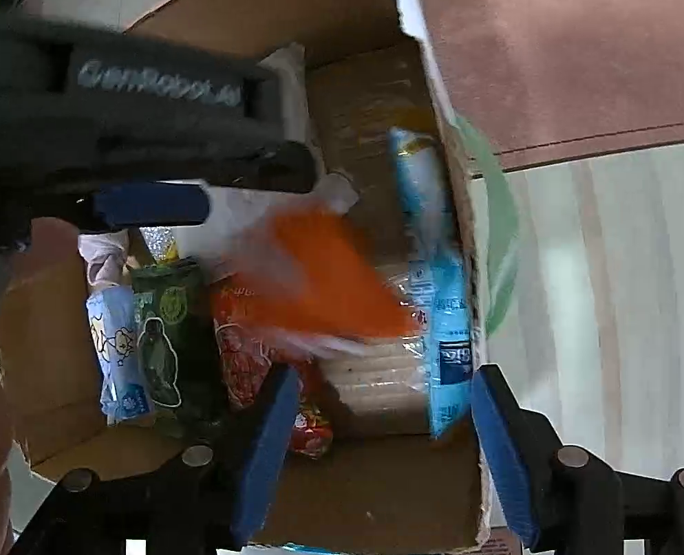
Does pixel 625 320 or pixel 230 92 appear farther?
pixel 625 320

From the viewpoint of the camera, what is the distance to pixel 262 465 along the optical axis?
87 millimetres

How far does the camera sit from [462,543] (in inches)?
5.25

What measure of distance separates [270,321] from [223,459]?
0.148 meters

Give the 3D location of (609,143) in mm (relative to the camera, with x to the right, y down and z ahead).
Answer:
(151, -77, 199)

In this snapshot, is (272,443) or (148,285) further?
(148,285)

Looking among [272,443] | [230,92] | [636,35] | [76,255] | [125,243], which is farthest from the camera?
[76,255]

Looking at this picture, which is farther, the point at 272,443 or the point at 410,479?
the point at 410,479

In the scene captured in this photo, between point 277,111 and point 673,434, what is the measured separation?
0.927 feet

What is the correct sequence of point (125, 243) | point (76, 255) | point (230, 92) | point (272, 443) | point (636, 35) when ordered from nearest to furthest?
point (230, 92) → point (272, 443) → point (636, 35) → point (125, 243) → point (76, 255)

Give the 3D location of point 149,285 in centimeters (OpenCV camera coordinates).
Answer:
(-12.6, 0.6, 25.7)

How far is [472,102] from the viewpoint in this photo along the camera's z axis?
0.223 meters

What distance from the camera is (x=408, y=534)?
148 mm

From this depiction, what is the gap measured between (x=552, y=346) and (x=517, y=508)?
17.2 centimetres

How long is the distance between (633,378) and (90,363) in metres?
0.416

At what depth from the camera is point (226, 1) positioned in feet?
0.561

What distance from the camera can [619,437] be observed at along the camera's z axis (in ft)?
0.680

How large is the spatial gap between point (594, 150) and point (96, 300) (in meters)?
0.358

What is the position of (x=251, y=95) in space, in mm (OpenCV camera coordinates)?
(-19, -37, 80)

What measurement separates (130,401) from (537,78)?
1.097 feet

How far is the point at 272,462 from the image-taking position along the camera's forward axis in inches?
3.72

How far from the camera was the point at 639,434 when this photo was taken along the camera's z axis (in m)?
0.202

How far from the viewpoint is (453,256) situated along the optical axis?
20.2 centimetres
